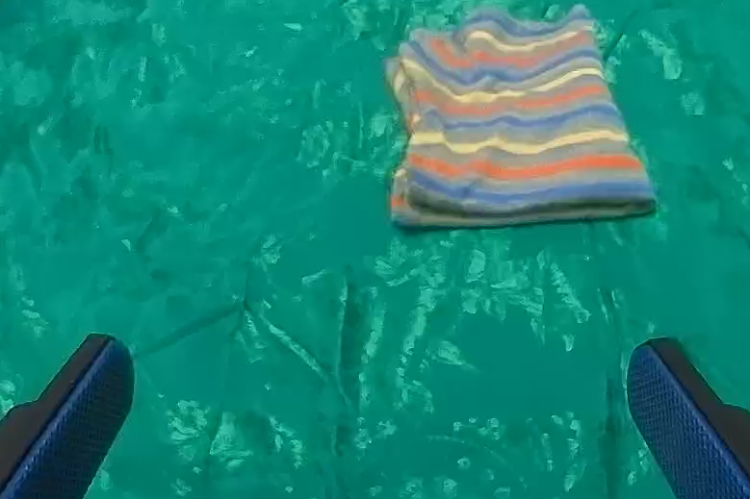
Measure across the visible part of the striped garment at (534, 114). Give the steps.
True span ~ 16.8 cm
Endpoints: (404, 125), (617, 108)
Apparent span = sqrt((617 - 404)**2 + (125 - 108)**2) = 214 px
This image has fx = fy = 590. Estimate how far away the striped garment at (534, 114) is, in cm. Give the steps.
Depth = focal length * true span / apparent span = 590 * 16.8 / 214 = 46.3 cm
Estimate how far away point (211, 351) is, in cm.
35.3
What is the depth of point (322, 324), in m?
0.359
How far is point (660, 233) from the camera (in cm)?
37.4
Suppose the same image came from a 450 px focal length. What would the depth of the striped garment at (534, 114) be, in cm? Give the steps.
Depth = focal length * true span / apparent span = 450 * 16.8 / 214 = 35.3 cm
